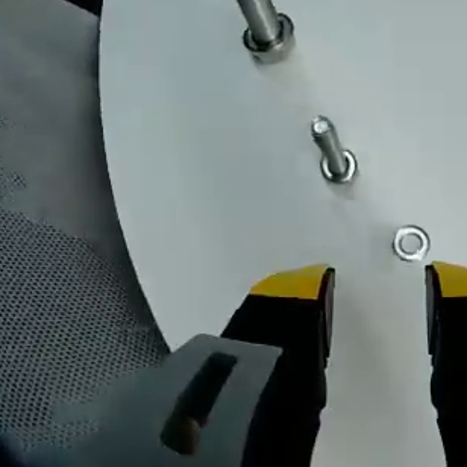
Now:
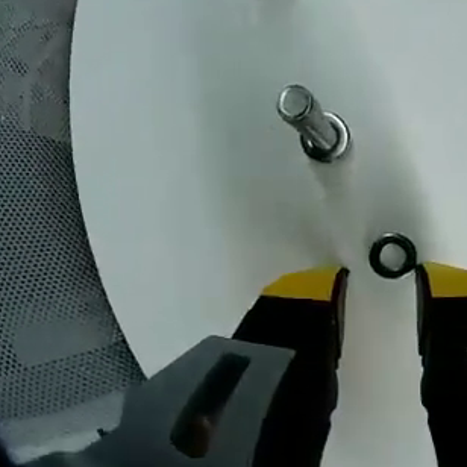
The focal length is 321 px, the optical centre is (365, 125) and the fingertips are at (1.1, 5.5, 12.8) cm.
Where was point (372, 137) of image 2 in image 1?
[374, 162]
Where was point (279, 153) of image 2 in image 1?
[302, 184]
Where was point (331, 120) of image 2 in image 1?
[338, 153]
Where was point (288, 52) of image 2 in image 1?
[294, 113]
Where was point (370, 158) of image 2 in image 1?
[375, 176]
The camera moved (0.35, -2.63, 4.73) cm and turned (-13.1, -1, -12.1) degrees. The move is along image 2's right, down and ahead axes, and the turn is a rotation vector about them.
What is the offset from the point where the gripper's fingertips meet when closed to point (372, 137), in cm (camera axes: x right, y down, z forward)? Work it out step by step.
Same point in image 1: (374, 162)
Lens distortion: small
Without the rotation = (374, 162) rotated by (13.1, 1, 12.1) degrees = (379, 90)
Parallax in y = 90 - 137 = -47 px
Pixels from centre = 90 - 125 = -35 px
Depth = (focal length · move down - pixels from centre · move ahead) / parallax = (321 · (-2.63) - (-35) · 4.73) / (-47) = (-844.23 - (-165.55)) / (-47) = -678.68 / (-47) = 14.4 cm
Right of the camera = (x - centre x) · depth / focal length = (372 - 365) · 14.4 / 321 = 0.3 cm
Down from the camera = (y - centre y) · depth / focal length = (137 - 125) · 14.4 / 321 = 0.5 cm
From the fingertips = (right, down, depth) - fingertips = (0.3, 0.5, 14.4) - (1.1, 5.5, 12.8) = (-0.8, -5.0, 1.6) cm
Is that point where the fingertips would close? no
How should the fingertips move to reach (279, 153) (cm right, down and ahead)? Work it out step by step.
Same point in image 1: (302, 184)
Lens distortion: small
Without the rotation = (302, 184) rotated by (13.1, 1, 12.1) degrees = (305, 97)
Parallax in y = 97 - 153 = -56 px
Pixels from centre = 97 - 125 = -28 px
Depth = (focal length · move down - pixels from centre · move ahead) / parallax = (321 · (-2.63) - (-28) · 4.73) / (-56) = (-844.23 - (-132.44)) / (-56) = -711.79 / (-56) = 12.7 cm
Right of the camera = (x - centre x) · depth / focal length = (279 - 365) · 12.7 / 321 = -3.4 cm
Down from the camera = (y - centre y) · depth / focal length = (153 - 125) · 12.7 / 321 = 1.1 cm
From the fingertips = (right, down, depth) - fingertips = (-3.4, 1.1, 12.7) - (1.1, 5.5, 12.8) = (-4.5, -4.4, -0.1) cm
Is that point where the fingertips would close? no
